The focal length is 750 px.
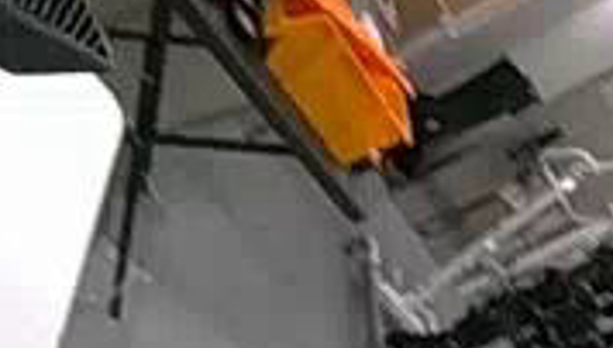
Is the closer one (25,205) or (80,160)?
(25,205)

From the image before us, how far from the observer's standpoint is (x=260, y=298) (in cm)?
272.2

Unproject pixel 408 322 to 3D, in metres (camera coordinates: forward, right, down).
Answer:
(3.609, 0.502, 0.731)

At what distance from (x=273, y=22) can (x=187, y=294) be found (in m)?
1.14

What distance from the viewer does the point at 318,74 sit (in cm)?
146.0

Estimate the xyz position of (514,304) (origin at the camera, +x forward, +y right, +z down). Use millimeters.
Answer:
(2993, 861, 541)

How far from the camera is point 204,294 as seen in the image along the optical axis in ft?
7.94

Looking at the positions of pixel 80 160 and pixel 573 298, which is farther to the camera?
pixel 573 298

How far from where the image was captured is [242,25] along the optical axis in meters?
1.42

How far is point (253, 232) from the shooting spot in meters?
2.95

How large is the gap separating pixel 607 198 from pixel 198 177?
3.18 meters

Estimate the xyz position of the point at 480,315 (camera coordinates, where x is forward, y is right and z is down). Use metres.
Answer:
(3.036, 0.727, 0.590)

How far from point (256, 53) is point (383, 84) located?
0.29m

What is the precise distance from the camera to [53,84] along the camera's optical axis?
2.518 feet

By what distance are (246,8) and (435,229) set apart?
3.82m

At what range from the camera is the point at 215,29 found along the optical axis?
1.33 metres

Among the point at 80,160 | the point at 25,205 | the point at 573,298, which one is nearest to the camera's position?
the point at 25,205

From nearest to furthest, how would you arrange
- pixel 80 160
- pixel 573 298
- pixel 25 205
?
pixel 25 205, pixel 80 160, pixel 573 298

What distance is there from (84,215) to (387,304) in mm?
2984

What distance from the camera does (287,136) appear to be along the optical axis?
145.1 cm

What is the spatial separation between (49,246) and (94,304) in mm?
1377

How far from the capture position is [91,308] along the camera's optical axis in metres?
1.93
